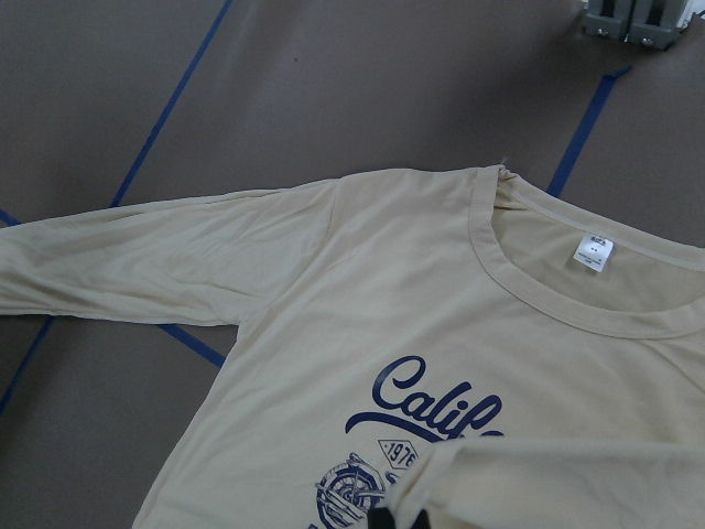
Q1. What is the distance between the camera and the point at <346, 401> (centimetres)? Number only.
A1. 39.4

Q2. What is the distance between the camera and the point at <101, 283> (centimetres)? Number only.
A2. 51.1

Q3. What is the distance between the camera and the point at <199, 506> (centimetres)? Number only.
A3. 41.1

Q4. What is the distance between the camera and the point at <587, 132> (centimetres)? Number only.
A4. 38.6

Q5. What is the distance between the camera and the point at <613, 51> (centimetres)? Number only.
A5. 39.4

Q6. What is the distance between the camera and the point at <161, 371> (centimetres)? Number only.
A6. 46.1

Q7. Find out if the point at <438, 430> is farther than 30 centimeters from the camera
A7. Yes.

